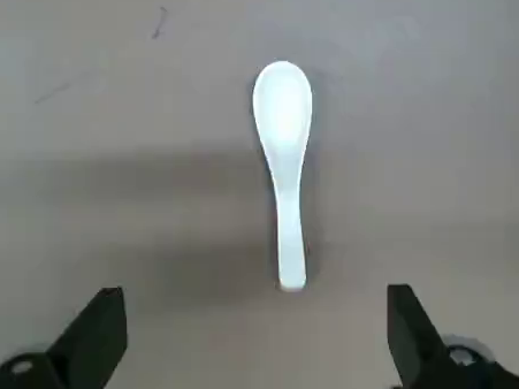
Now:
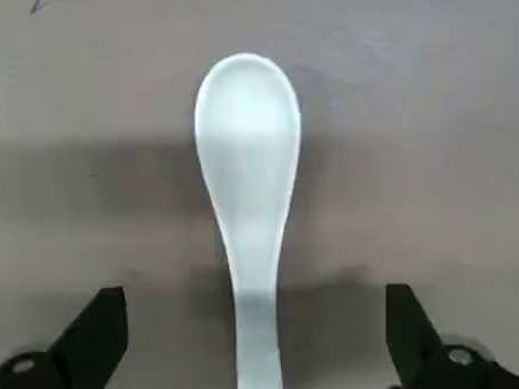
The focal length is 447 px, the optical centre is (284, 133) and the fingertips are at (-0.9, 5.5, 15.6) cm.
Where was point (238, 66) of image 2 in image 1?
[275, 70]
